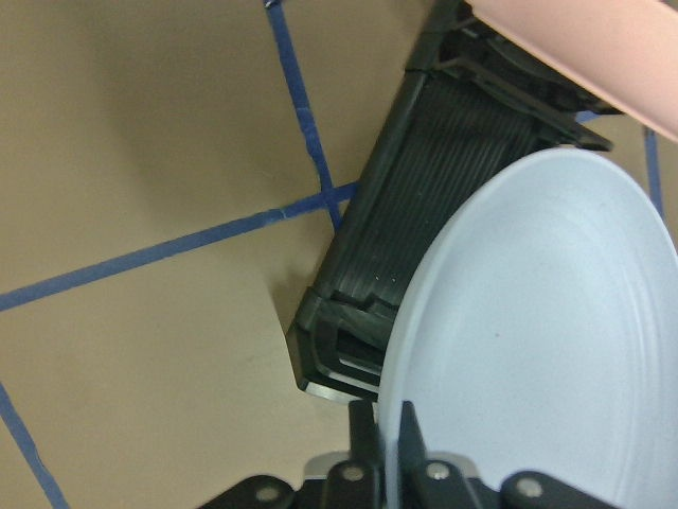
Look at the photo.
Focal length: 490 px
Determine whether the spot at (145, 135) is positioned at a distance of less than 10 cm from the camera.
(A) No (B) Yes
A

Determine whether the spot at (395, 228) is positioned at a distance of less than 20 cm from the camera.
(A) Yes (B) No
B

Determine whether the spot at (299, 233) is positioned at a distance of less than 60 cm from the camera.
(A) No (B) Yes
B

